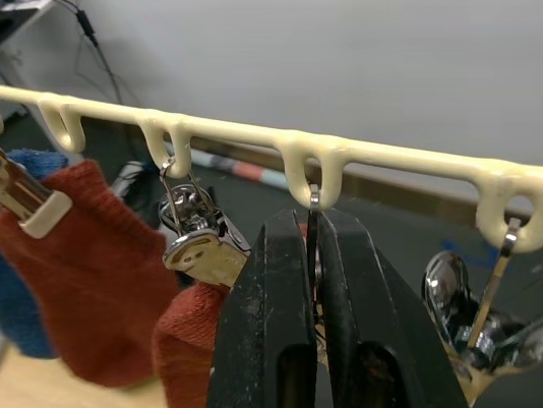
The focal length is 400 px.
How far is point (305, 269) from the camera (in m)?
0.072
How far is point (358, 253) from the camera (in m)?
0.077
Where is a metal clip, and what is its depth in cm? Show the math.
Pixel: (209, 251)
Opposite edges: (167, 249), (217, 208)
Size in pixels = sqrt((217 - 167)^2 + (249 - 208)^2) = 65 px
Physical size ≈ 1.9 cm
Depth = focal length * physical size / size in pixels = 400 * 1.9 / 65 = 11.7 cm
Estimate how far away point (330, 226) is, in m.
0.087
